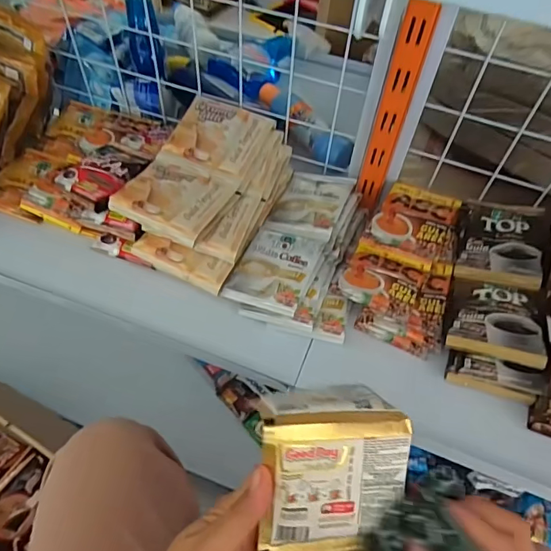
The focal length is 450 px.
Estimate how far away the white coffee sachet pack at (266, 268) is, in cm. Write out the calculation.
Opposite edges: (294, 235), (256, 307)
True span ≈ 9.1 cm
Apparent span = √((294 - 256)² + (307 - 235)²) = 81 px
Depth = focal length × true span / apparent span = 450 × 9.1 / 81 = 50.6 cm
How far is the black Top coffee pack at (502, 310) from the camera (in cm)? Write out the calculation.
Opposite edges: (445, 337), (548, 357)
True span ≈ 10.6 cm
Apparent span = √((548 - 445)² + (357 - 337)²) = 105 px
Depth = focal length × true span / apparent span = 450 × 10.6 / 105 = 45.4 cm
